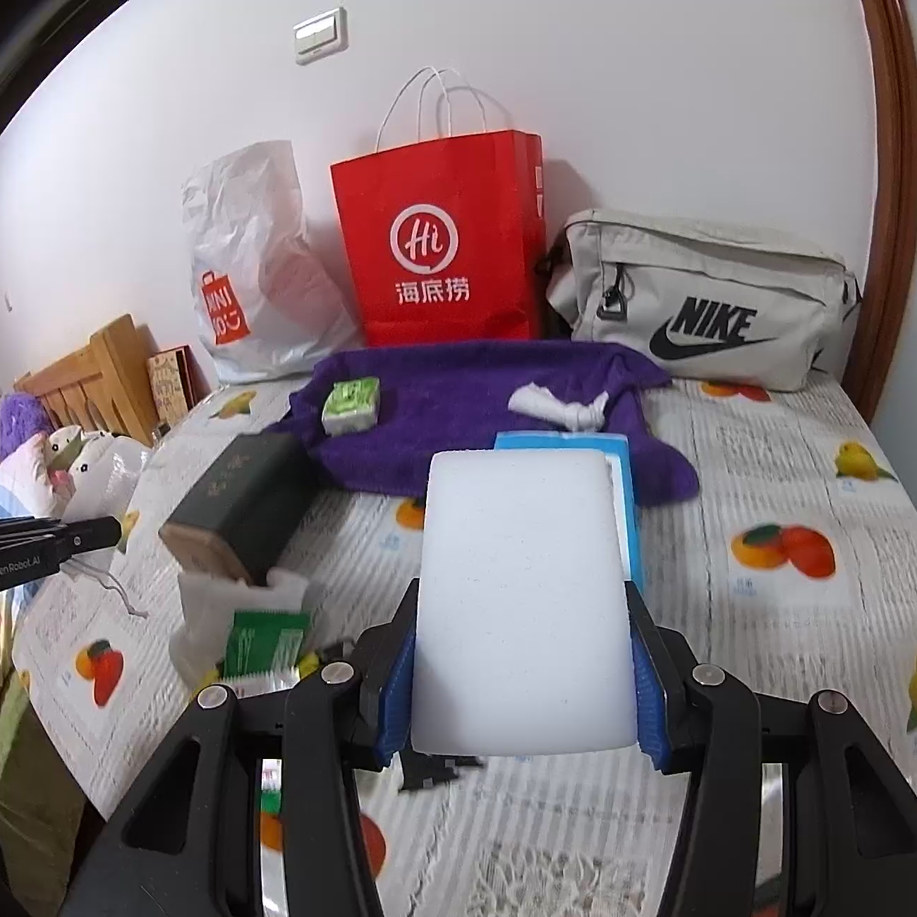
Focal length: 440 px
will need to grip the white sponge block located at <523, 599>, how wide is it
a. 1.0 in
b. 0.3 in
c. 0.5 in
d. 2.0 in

d

